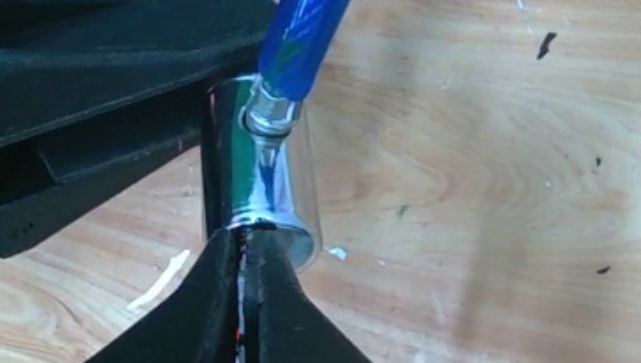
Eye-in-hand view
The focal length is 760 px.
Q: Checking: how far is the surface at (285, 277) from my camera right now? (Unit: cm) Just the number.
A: 11.7
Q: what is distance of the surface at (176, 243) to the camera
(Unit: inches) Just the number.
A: 11.0
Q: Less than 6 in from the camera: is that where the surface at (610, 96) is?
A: No
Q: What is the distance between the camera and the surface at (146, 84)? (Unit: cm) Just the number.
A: 15.8
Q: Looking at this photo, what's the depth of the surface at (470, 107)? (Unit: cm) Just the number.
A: 24.2
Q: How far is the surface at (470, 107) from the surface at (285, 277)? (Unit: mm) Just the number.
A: 141
